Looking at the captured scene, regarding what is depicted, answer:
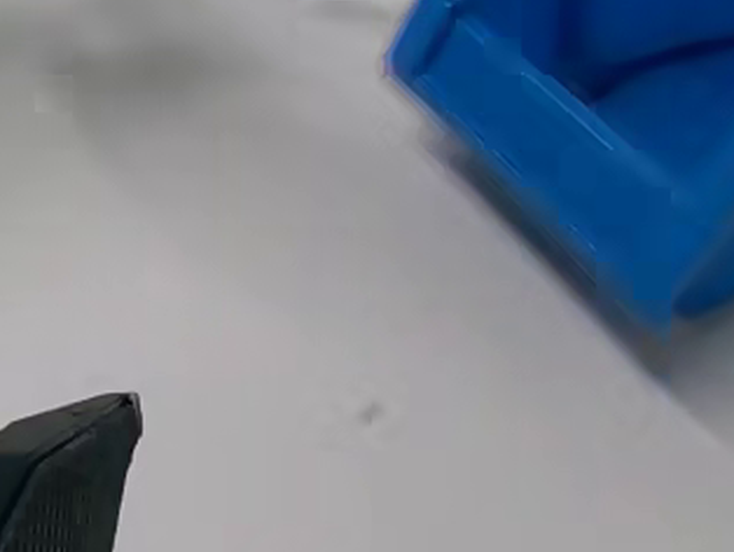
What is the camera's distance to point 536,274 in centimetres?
25.3

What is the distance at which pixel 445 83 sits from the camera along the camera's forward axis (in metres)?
0.256

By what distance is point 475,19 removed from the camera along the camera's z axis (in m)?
0.254

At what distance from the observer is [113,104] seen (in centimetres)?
33.8

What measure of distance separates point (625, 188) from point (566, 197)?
0.055ft

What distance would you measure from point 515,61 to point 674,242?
7.2 centimetres

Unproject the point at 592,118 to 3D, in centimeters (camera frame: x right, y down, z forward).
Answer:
(5.3, -3.7, 22.1)

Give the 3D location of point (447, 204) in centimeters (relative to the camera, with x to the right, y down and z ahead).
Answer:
(2.4, -2.1, 27.8)

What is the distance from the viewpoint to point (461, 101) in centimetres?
25.0

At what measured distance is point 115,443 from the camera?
0.094 meters

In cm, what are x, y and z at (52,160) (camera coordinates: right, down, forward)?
(-10.8, -4.0, 32.0)

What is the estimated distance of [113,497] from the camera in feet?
0.308

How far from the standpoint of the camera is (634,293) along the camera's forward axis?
0.198 meters

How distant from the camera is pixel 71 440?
0.083 metres
